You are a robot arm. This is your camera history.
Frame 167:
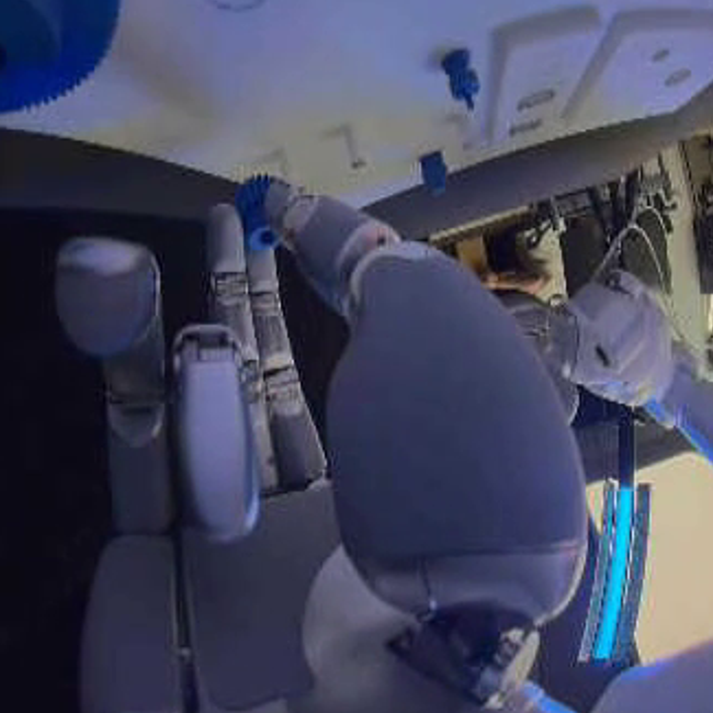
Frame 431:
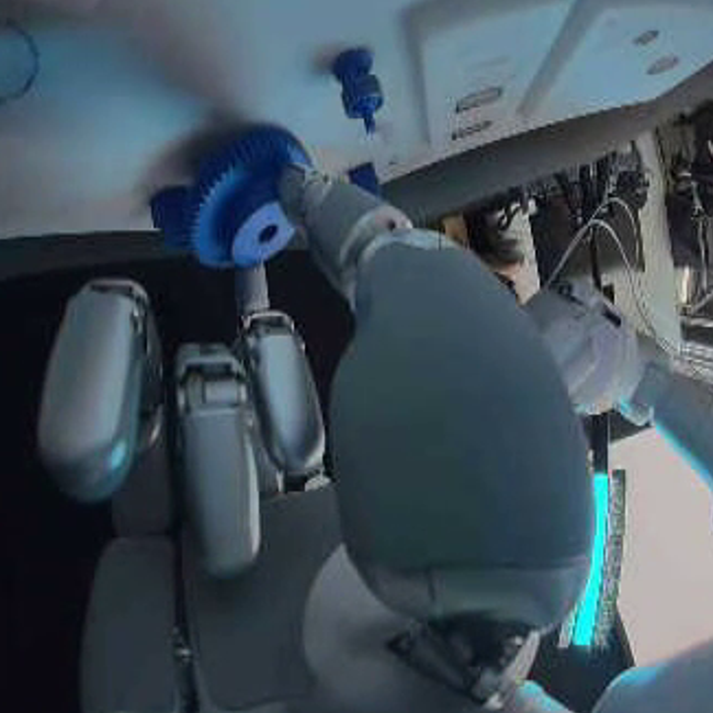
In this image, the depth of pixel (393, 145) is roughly 16.2 centimetres.
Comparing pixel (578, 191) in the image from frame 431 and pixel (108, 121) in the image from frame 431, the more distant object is pixel (578, 191) in the image from frame 431.
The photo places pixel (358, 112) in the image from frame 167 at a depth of 13.5 centimetres.
